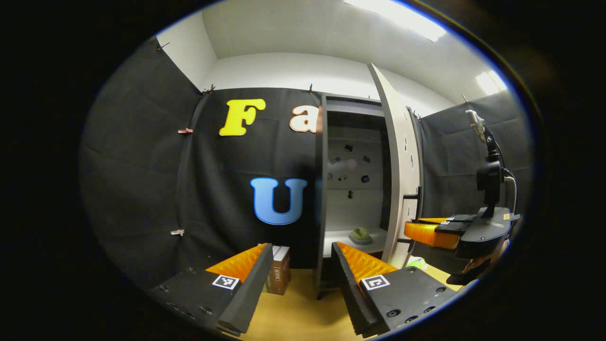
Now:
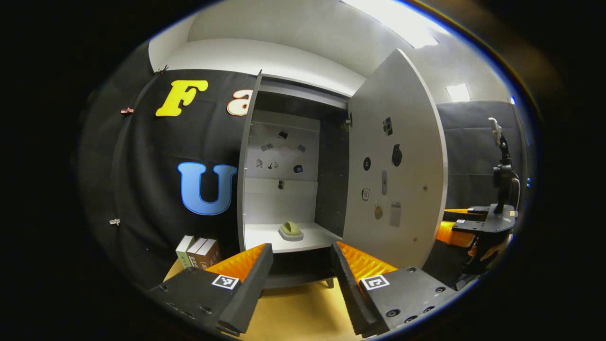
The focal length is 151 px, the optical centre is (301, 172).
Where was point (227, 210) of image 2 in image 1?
[299, 220]
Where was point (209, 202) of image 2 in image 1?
[281, 213]
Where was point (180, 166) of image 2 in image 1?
[252, 182]
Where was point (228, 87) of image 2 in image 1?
[285, 104]
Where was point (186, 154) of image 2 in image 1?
[257, 170]
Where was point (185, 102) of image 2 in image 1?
[248, 121]
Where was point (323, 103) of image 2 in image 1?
[384, 117]
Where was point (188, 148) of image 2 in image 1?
[258, 165]
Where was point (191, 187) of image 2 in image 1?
[264, 200]
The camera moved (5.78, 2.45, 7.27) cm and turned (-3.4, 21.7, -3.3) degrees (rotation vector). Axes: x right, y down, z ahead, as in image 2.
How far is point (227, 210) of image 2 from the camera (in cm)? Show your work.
Match in image 1: (299, 220)
Lens distortion: too large to triangulate
Depth by eye ≈ 78.3 cm
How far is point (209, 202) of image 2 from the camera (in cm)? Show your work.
Match in image 1: (281, 213)
Lens distortion: too large to triangulate
Depth by eye ≈ 72.7 cm
